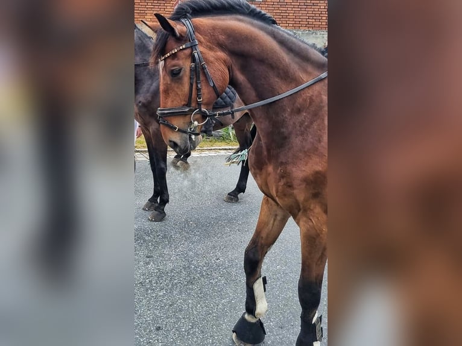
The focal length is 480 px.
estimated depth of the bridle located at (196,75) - 3.10 metres
